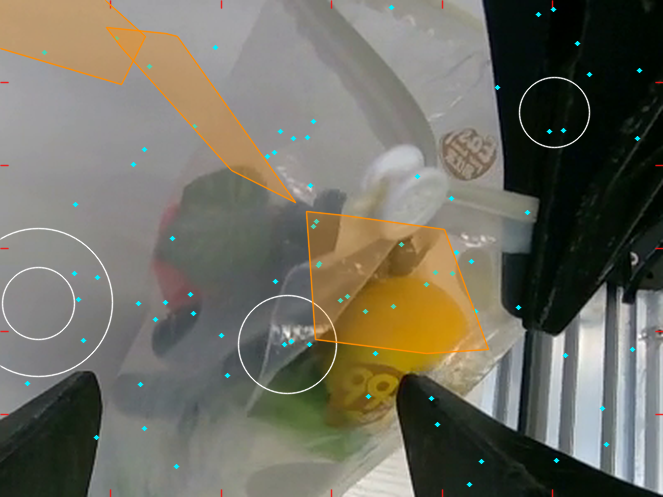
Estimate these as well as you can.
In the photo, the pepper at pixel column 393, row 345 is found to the right of the gripper.
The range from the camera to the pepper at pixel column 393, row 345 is fourteen centimetres.
